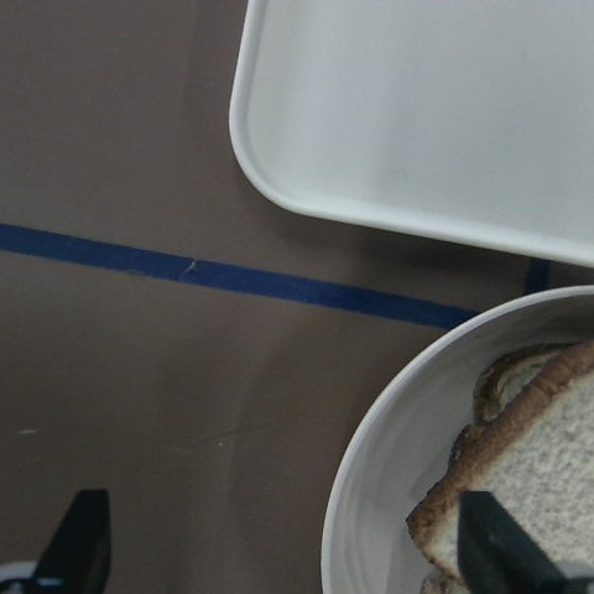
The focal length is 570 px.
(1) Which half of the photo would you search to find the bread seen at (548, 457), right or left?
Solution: right
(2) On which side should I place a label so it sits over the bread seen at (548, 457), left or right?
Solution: right
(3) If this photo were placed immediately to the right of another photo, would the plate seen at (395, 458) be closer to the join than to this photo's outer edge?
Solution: no
